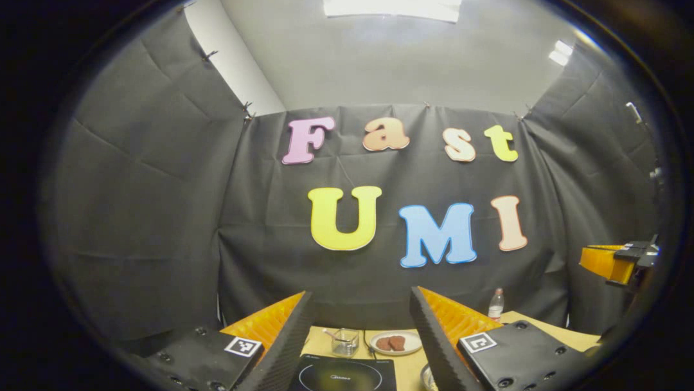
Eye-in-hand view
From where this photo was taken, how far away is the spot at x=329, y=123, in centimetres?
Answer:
I'd estimate 121.6 cm.
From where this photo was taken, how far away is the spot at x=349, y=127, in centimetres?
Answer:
I'd estimate 118.9 cm.
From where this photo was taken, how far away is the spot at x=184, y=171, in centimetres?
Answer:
I'd estimate 76.9 cm.
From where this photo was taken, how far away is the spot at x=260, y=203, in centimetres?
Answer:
I'd estimate 104.3 cm.
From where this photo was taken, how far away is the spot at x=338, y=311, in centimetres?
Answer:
I'd estimate 82.8 cm.
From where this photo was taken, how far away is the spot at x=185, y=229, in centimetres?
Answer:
I'd estimate 73.7 cm.
